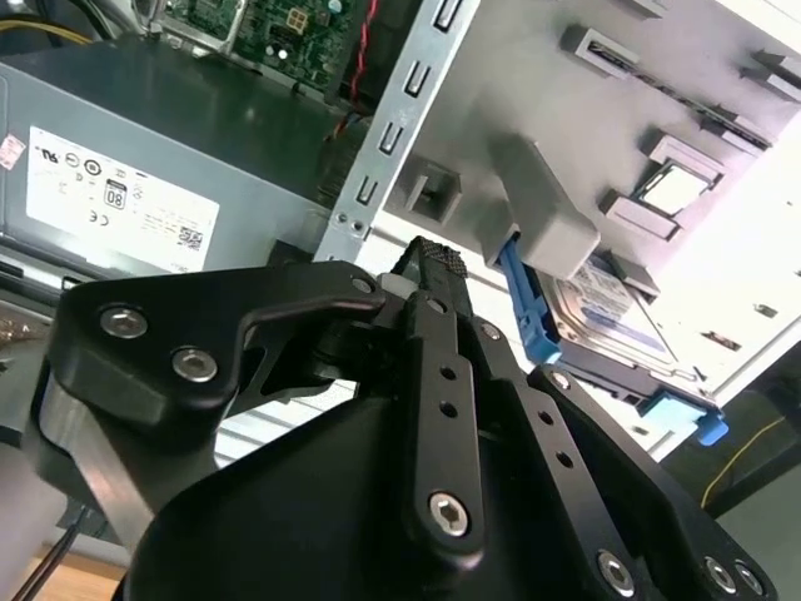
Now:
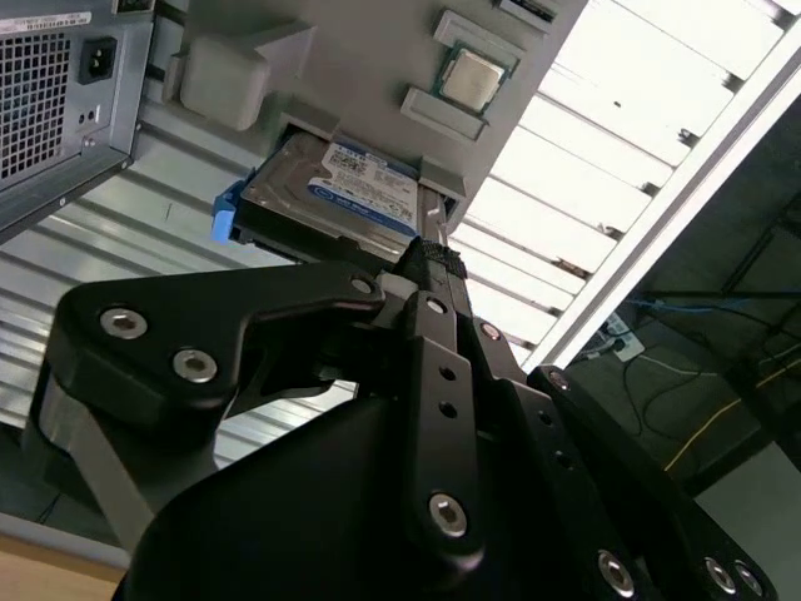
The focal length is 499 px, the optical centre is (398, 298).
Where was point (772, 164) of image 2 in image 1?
out of view
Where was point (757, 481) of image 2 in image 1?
[794, 495]
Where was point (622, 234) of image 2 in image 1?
[775, 312]
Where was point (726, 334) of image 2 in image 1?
hidden
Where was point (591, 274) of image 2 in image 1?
[740, 346]
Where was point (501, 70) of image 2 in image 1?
[704, 184]
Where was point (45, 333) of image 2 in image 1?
hidden
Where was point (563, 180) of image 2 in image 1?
[731, 268]
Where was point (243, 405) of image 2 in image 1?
on the gripper
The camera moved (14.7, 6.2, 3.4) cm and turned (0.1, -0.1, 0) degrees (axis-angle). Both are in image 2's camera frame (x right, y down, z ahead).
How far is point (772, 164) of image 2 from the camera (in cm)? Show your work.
Same point in image 1: out of view, so can't triangulate
Depth ≈ 113.6 cm
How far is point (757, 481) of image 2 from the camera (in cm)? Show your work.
Same point in image 1: (794, 495)
Lens distortion: small
Without the rotation = (794, 495) rotated by (-0.1, 0.1, 0) degrees = (796, 496)
Disparity in x = 796 − 757 = 39 px
Pixels from centre = 796 − 398 = 398 px
Depth = (focal length × move right − pixels from centre × move ahead) / disparity = (499 × 14.7 − 398 × 3.4) / 39 = (7335.3 − 1353.2) / 39 = 5982.1 / 39 = 153.4 cm
